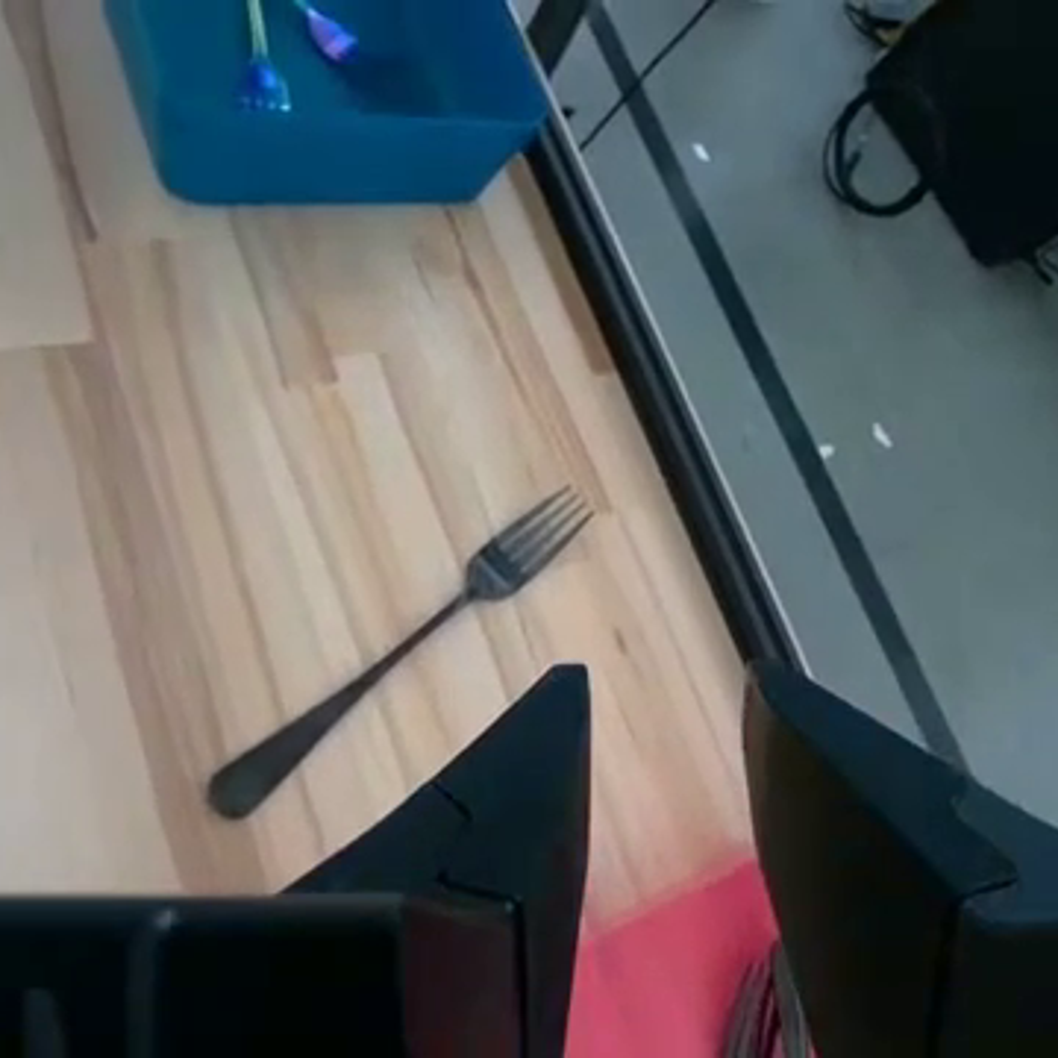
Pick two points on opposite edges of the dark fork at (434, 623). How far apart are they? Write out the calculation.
Real size ≈ 21.7 cm
Edge pixels: (215, 810), (581, 500)
Size in pixels = √((581 − 215)² + (810 − 500)²) = 480 px
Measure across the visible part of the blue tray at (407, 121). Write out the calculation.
Real size ≈ 19.1 cm
Edge pixels: (136, 101), (545, 101)
Size in pixels = 545 − 136 = 409 px
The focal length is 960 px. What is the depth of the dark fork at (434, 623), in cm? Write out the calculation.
Depth = focal length × real size ÷ size in pixels = 960 × 21.7 ÷ 480 = 43.4 cm
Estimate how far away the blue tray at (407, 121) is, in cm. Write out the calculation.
Depth = focal length × real size ÷ size in pixels = 960 × 19.1 ÷ 409 = 44.8 cm
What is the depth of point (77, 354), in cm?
38.7
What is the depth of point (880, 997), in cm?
7.1
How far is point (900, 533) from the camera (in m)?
1.842
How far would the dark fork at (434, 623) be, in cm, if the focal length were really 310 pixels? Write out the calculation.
Depth = focal length × real size ÷ size in pixels = 310 × 21.7 ÷ 480 = 14.0 cm
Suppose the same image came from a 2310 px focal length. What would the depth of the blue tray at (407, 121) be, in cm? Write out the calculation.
Depth = focal length × real size ÷ size in pixels = 2310 × 19.1 ÷ 409 = 107.9 cm
